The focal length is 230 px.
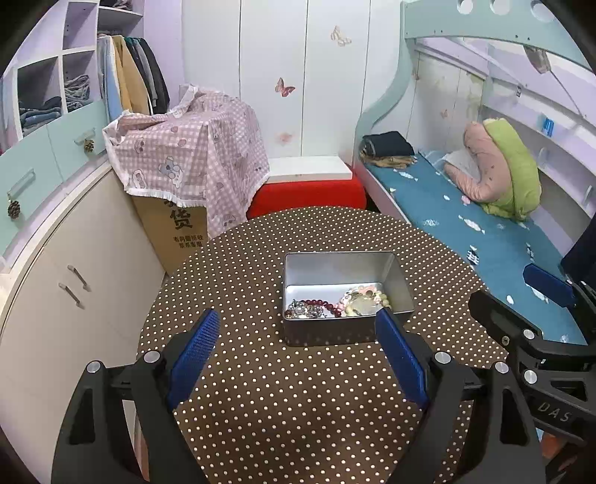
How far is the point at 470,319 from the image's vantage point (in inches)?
10.92

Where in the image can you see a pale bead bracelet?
[363, 300]

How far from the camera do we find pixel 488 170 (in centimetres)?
97.1

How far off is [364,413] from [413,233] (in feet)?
1.151

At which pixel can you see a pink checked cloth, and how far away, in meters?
(186,164), 0.722 meters

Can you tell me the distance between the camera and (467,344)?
248 millimetres

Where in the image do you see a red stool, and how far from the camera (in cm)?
[309,194], 135.2 cm

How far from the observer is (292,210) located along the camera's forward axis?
0.477 meters

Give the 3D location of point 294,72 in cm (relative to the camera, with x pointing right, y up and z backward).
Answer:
(-3.1, 112.2, -113.9)

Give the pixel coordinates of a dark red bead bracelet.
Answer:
(323,304)

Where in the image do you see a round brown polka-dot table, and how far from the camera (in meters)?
[260, 391], 0.224 meters

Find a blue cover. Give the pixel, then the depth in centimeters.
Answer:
(484, 238), 87.6 centimeters

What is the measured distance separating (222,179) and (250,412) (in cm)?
75.8

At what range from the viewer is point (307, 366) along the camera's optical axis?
9.79 inches

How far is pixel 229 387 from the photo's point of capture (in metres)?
0.226

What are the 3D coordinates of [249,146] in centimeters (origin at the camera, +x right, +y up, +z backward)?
(-28.1, 57.7, -117.4)

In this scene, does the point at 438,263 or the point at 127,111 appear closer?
the point at 438,263

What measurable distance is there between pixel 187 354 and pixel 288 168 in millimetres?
1429

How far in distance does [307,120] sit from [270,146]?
31.5 centimetres

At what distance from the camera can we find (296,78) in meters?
1.175

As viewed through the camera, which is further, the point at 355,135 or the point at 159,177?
the point at 355,135

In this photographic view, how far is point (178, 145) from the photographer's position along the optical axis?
0.681 meters

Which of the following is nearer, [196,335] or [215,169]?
[196,335]
